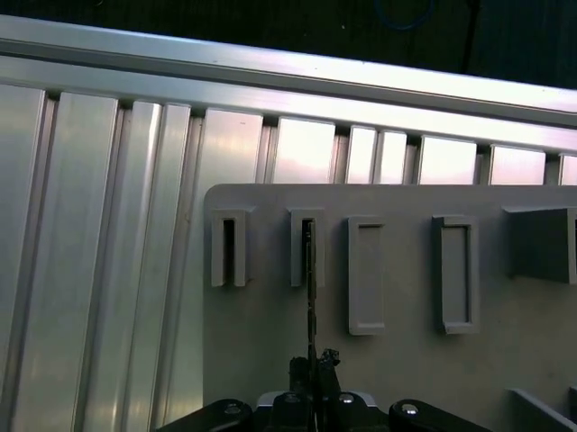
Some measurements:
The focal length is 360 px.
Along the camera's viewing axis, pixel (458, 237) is 179 mm out.
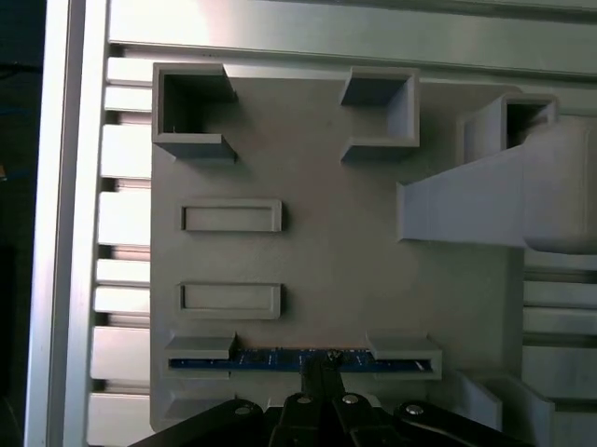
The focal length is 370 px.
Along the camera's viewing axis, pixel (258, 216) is 202 mm out.
